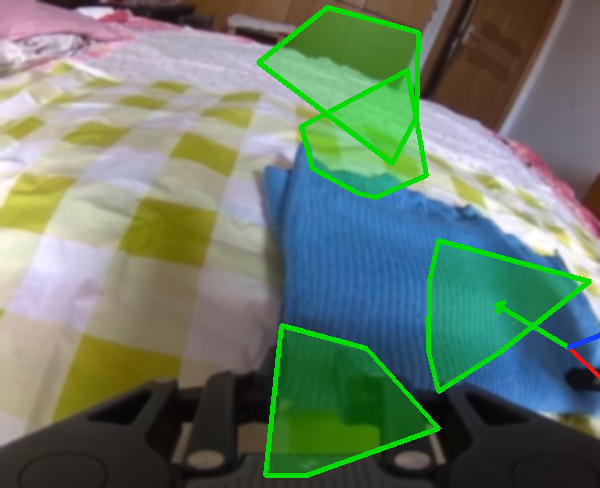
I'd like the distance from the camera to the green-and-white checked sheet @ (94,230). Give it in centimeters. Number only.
19.4
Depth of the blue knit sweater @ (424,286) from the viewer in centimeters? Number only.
22.0
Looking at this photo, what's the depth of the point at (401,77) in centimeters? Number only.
207.4
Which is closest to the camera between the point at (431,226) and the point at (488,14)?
point at (431,226)
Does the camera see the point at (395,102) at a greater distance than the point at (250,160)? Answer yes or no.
Yes.
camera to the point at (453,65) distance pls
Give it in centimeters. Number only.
227.0
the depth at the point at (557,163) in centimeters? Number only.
204.5
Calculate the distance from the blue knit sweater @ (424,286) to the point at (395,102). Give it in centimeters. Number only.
75.1
